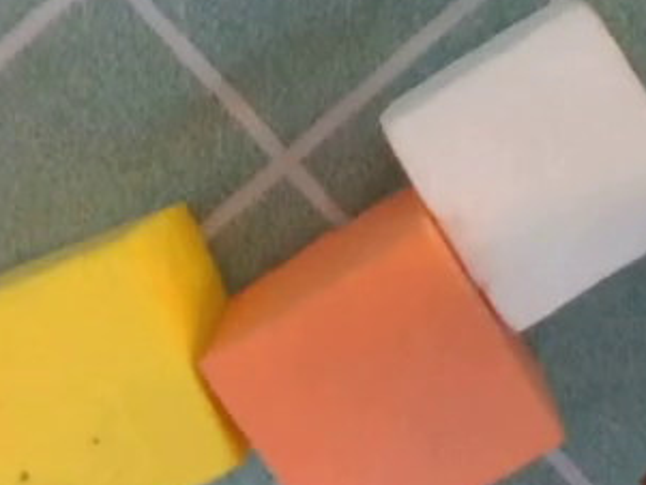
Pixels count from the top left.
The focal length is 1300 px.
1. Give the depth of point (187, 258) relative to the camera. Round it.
About 19 centimetres.
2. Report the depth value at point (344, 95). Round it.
About 20 centimetres.
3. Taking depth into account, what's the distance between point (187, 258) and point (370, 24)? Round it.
About 4 centimetres.
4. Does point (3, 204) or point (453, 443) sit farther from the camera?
Point (3, 204).
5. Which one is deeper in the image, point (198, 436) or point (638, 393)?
Point (638, 393).
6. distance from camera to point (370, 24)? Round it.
About 20 centimetres.
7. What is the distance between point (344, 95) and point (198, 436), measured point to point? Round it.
About 6 centimetres.
